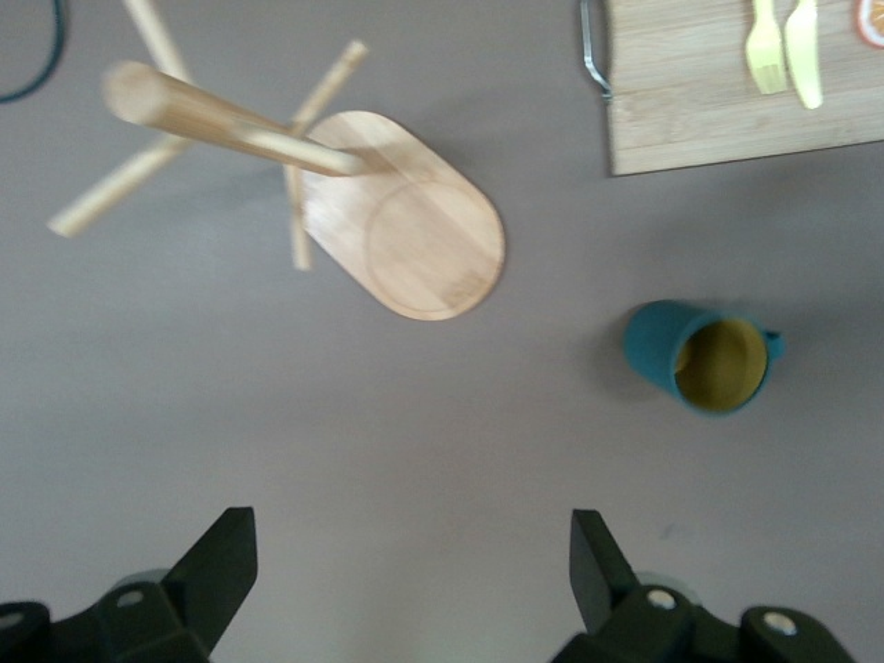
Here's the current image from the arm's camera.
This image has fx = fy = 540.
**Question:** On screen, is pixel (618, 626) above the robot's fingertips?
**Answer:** No.

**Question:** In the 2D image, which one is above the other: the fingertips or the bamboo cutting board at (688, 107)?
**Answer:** The bamboo cutting board at (688, 107).

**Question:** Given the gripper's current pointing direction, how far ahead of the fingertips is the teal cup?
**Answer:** 24.2 cm.

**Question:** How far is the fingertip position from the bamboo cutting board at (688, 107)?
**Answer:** 44.0 cm.

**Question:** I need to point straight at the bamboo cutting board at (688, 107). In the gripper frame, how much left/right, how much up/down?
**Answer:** Right: 21.4 cm; up: 23.1 cm.

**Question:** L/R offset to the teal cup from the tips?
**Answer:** Right: 18.6 cm.

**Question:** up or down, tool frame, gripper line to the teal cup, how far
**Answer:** Up: 3.8 cm.

